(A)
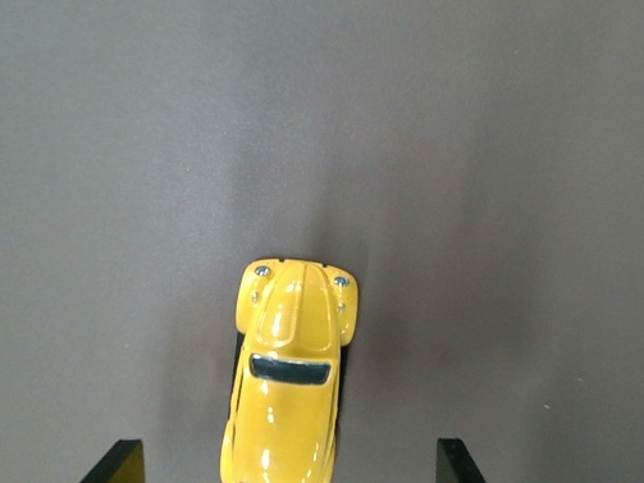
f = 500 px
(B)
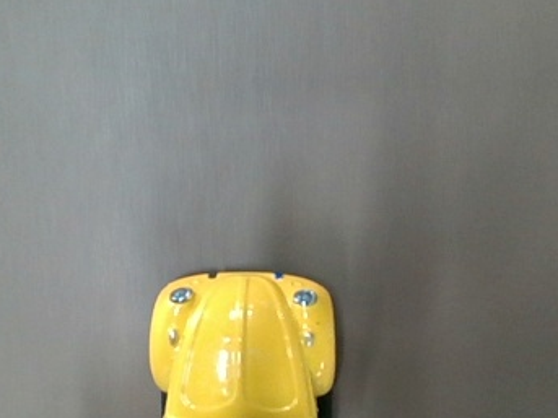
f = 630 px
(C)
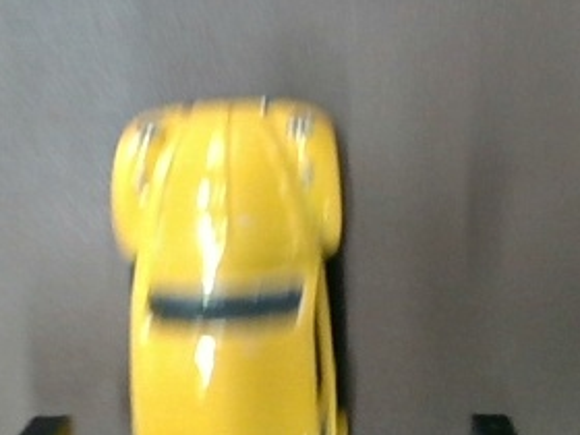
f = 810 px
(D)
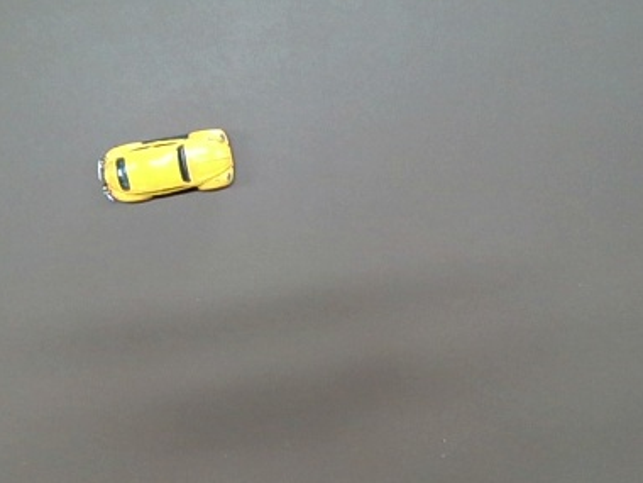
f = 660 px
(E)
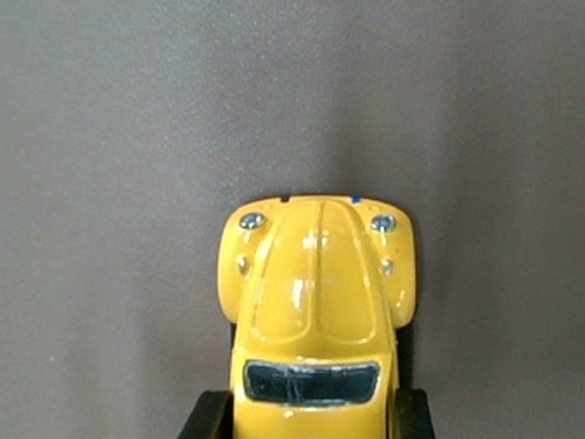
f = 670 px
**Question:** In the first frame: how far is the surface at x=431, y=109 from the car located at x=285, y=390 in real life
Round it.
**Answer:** 12 cm

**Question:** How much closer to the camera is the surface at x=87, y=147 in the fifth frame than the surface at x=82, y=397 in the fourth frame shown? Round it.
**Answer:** 39 cm

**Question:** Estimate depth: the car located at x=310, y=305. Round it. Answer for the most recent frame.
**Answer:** 15 cm

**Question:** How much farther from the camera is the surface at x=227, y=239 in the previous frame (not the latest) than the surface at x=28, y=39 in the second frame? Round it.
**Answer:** 39 cm

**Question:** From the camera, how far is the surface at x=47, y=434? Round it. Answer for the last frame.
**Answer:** 19 cm

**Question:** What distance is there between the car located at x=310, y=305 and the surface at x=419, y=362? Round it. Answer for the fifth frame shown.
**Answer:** 4 cm

